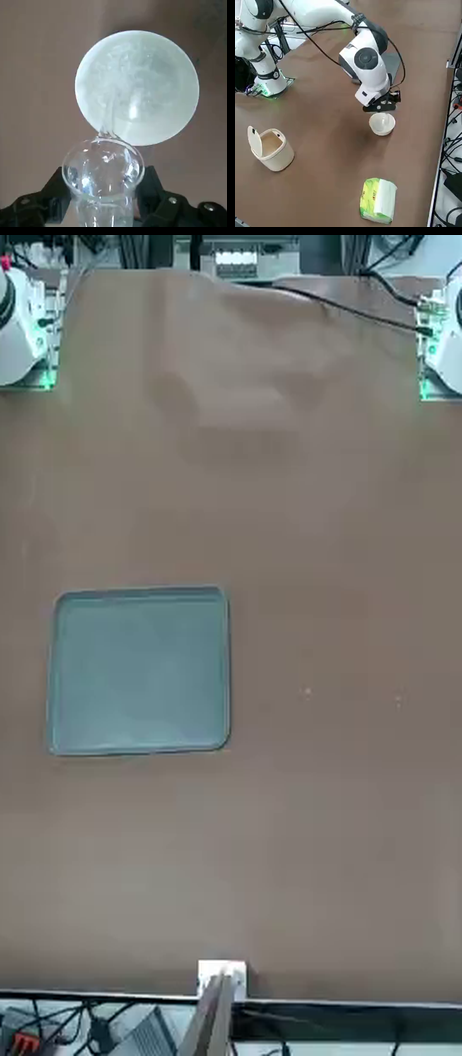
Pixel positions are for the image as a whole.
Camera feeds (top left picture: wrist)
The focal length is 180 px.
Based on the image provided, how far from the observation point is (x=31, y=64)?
0.767ft

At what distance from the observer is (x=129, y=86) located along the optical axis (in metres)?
0.204

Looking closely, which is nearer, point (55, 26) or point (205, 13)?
point (205, 13)

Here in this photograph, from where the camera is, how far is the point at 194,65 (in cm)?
19.4

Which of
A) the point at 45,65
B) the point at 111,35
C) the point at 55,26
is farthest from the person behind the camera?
the point at 45,65

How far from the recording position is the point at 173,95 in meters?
0.185

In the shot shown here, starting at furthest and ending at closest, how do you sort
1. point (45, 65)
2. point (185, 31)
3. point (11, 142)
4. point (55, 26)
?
point (11, 142) > point (45, 65) > point (55, 26) > point (185, 31)

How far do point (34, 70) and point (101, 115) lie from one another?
4.24 inches

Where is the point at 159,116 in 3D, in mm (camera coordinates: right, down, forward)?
(50, 3, 200)

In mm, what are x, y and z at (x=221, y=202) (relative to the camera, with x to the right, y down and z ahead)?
(171, 142, 282)

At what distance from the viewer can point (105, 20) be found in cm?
19.1

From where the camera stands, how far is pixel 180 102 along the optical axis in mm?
180

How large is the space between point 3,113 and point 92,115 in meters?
0.167

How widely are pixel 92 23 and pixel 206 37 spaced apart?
0.117 m

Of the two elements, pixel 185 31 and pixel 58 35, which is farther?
pixel 58 35

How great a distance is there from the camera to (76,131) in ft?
0.893

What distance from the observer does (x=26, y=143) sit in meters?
0.308

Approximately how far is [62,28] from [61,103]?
9.6cm

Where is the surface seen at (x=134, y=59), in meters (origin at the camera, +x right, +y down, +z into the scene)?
(0.022, -0.055, 0.185)

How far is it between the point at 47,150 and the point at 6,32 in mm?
180

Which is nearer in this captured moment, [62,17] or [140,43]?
[140,43]

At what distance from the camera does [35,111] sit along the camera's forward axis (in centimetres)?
27.0

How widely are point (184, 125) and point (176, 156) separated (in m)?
0.094
